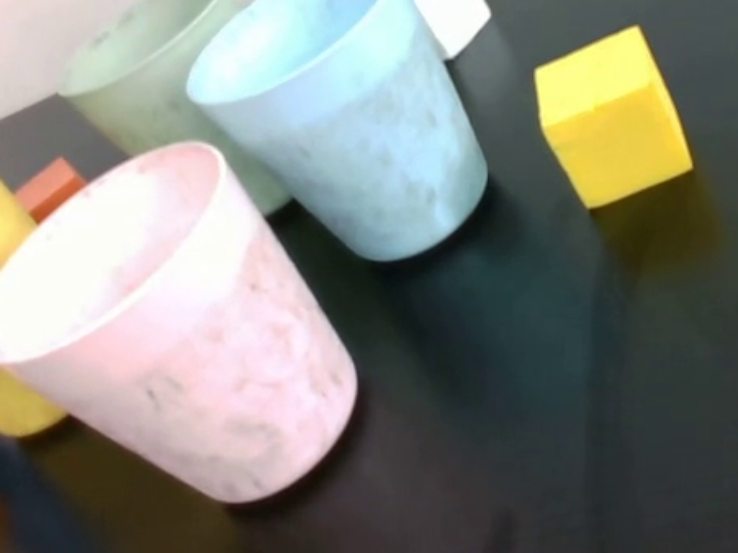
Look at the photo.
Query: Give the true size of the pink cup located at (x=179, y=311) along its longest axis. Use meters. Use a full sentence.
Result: Measured along its longest side, the pink cup located at (x=179, y=311) is about 0.105 meters.
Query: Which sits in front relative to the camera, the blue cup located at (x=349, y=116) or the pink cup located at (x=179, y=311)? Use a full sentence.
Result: Comparing the blue cup located at (x=349, y=116) with the pink cup located at (x=179, y=311), the nearer to the camera is the pink cup.
